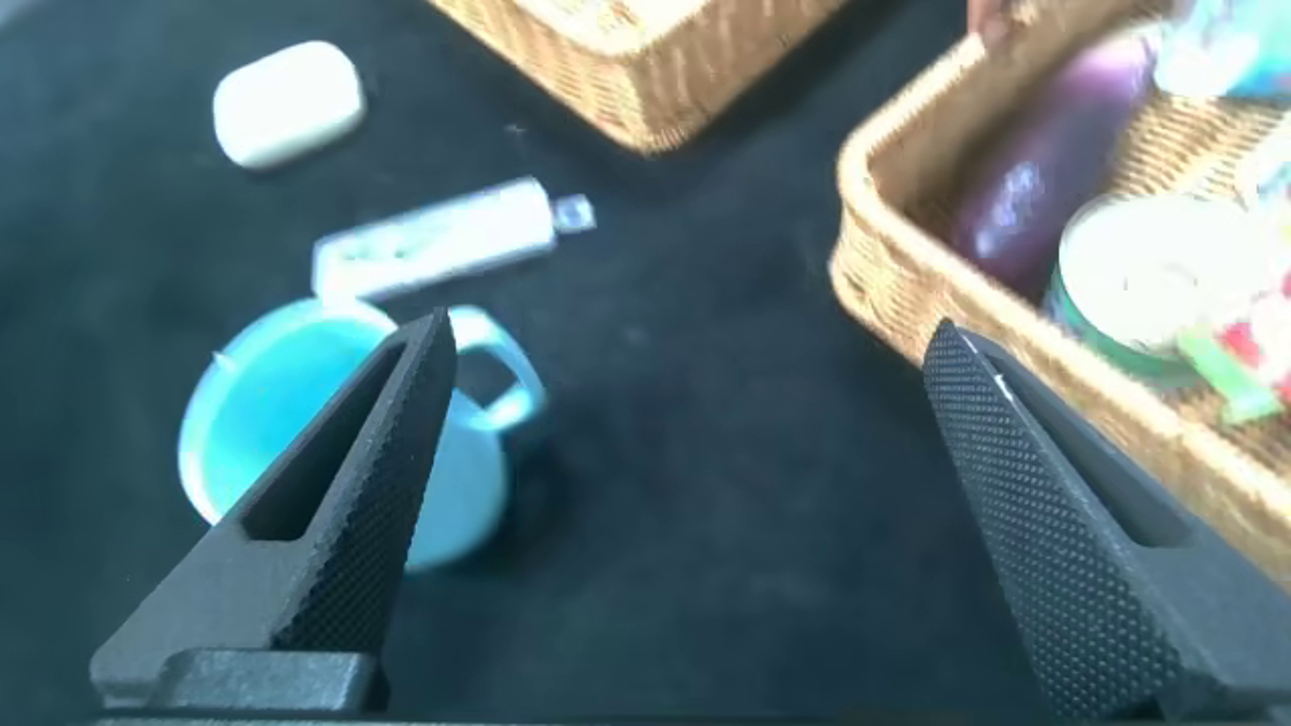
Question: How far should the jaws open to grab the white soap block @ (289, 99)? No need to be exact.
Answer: 4 in

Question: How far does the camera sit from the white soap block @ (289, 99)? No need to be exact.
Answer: 15 in

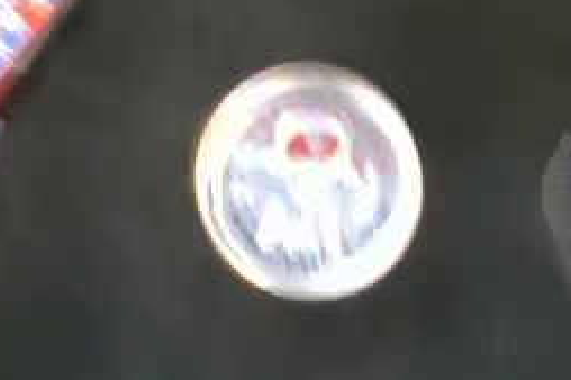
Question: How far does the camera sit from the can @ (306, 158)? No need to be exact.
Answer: 8 in

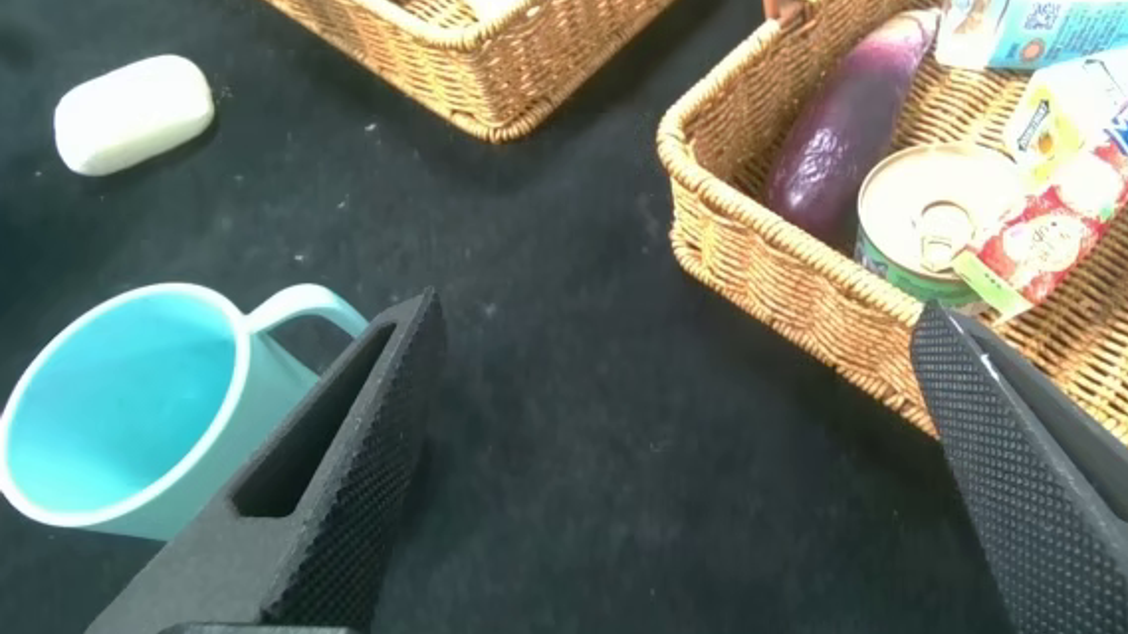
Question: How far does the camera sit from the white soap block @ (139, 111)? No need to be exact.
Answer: 15 in

